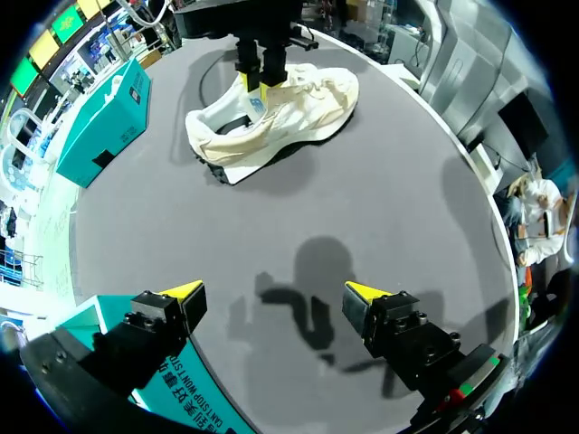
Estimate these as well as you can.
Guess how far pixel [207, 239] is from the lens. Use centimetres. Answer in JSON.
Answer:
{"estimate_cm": 26.4}
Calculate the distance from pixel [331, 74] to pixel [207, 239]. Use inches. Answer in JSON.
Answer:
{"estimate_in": 12.8}
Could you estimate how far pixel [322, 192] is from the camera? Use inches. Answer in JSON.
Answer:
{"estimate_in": 10.5}
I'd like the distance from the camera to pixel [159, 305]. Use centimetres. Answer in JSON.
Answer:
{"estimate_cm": 6.3}
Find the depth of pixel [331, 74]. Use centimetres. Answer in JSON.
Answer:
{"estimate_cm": 24.1}
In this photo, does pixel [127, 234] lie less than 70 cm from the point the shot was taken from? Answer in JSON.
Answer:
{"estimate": true}
